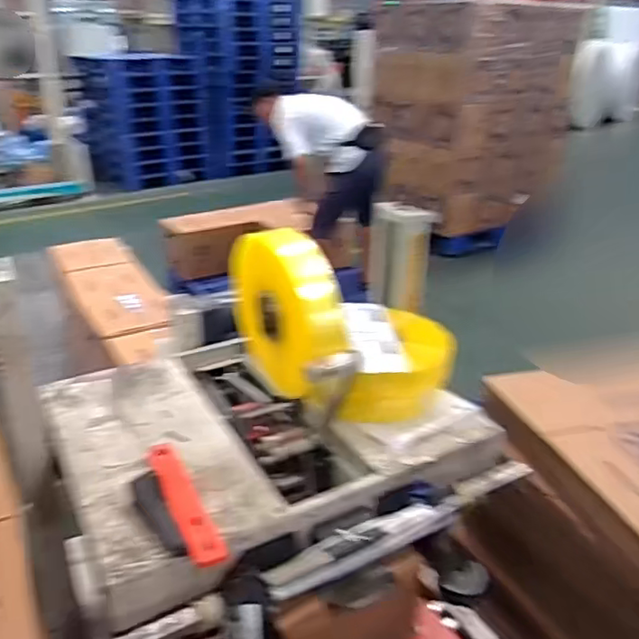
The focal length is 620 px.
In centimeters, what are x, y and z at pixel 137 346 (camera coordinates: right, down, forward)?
(-48.4, 7.1, 163.9)

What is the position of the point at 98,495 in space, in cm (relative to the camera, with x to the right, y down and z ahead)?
(-32.8, 26.2, 91.5)

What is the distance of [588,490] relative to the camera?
1293 mm

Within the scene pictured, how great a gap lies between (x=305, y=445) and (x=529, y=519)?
26.83 inches

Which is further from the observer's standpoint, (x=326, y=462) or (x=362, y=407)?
(x=362, y=407)

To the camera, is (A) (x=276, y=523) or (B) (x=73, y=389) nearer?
(A) (x=276, y=523)

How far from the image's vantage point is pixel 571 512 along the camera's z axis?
1.34 meters

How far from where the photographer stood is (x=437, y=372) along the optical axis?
46.55 inches

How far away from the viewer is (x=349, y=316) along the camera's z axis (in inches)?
51.37

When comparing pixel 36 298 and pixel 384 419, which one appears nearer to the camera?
pixel 384 419

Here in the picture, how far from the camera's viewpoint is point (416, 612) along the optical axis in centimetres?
113.1

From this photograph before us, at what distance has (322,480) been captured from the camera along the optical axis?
1062 mm

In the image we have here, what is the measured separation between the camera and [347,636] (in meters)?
0.95

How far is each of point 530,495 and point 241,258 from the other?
0.91m

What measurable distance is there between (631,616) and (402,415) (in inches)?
23.83

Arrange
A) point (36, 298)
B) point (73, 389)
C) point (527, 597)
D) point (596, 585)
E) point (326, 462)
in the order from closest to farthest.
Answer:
point (326, 462) < point (73, 389) < point (596, 585) < point (527, 597) < point (36, 298)

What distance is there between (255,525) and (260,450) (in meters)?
0.17

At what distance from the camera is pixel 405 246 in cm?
129.1

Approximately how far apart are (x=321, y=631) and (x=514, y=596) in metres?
0.82

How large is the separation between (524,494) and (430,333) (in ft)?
1.78

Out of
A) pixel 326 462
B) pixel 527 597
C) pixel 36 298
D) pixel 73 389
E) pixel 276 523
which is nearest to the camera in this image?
pixel 276 523

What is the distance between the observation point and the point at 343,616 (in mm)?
950

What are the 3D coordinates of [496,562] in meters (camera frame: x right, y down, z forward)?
(0.462, 0.633, 1.603)
